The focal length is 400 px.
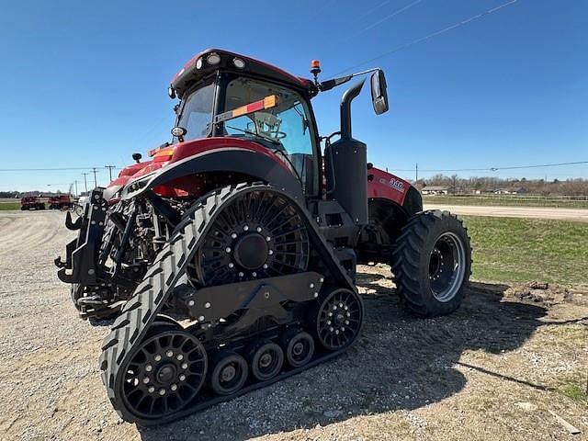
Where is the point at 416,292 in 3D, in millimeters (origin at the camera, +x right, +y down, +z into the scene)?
(1426, 839, 4695)

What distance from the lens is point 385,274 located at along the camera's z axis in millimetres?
7898

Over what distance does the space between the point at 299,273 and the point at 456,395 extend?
60.3 inches

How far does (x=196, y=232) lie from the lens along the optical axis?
284 centimetres

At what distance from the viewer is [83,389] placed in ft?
10.8

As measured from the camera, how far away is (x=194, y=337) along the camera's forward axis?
2844 millimetres

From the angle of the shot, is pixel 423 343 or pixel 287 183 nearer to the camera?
pixel 287 183

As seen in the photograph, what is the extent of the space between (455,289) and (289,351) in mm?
2870

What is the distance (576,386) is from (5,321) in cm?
619

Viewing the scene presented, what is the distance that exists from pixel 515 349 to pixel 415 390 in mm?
1420

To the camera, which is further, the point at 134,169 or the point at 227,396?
the point at 134,169

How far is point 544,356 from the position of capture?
3.75 metres

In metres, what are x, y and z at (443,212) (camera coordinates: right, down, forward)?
(1.95, -0.10, 5.28)

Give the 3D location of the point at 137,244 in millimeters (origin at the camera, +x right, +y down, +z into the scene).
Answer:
(-1449, 225, 3734)

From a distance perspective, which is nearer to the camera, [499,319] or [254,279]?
[254,279]

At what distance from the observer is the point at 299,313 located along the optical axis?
367 centimetres

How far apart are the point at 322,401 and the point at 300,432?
42 centimetres

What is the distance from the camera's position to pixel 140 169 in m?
4.40

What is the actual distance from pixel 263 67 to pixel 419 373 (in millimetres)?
3147

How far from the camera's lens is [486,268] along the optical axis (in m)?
8.23

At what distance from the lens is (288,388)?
3.20 meters

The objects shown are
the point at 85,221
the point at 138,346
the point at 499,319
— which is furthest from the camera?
the point at 499,319

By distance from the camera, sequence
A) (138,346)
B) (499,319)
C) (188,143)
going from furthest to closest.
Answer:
(499,319), (188,143), (138,346)
